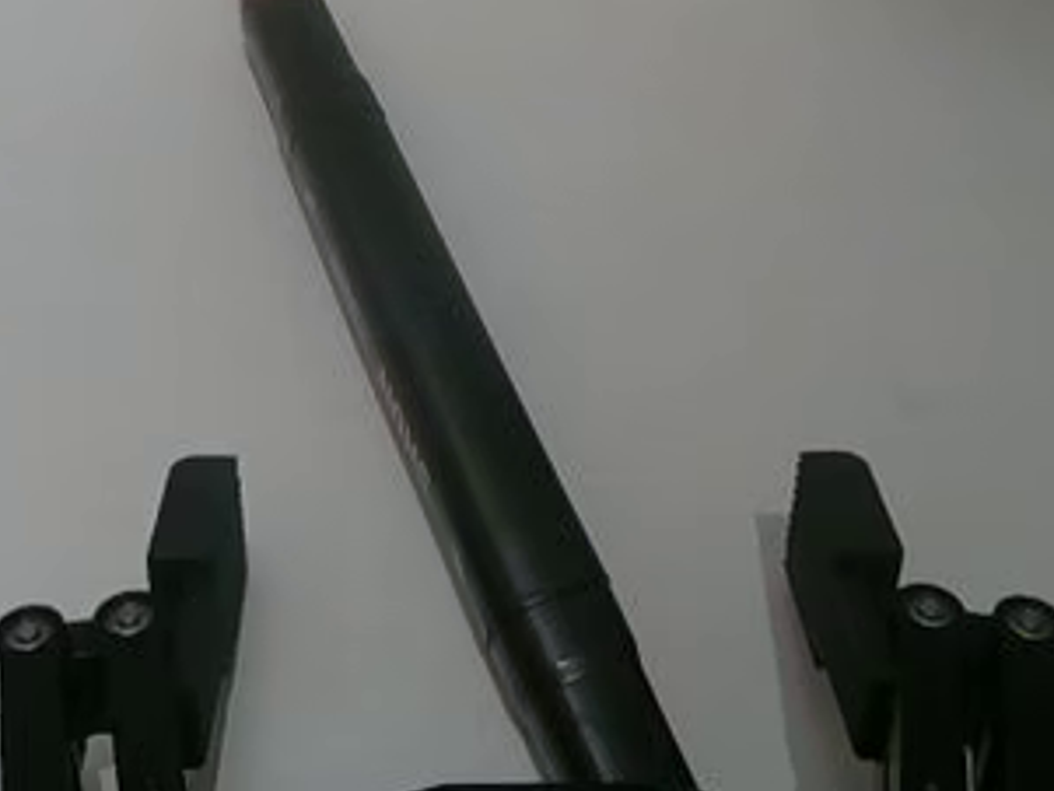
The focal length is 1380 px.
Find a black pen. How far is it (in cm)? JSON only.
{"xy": [516, 544], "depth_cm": 16.8}
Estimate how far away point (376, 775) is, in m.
0.165
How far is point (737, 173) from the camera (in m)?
0.227
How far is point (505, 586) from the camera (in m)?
0.166
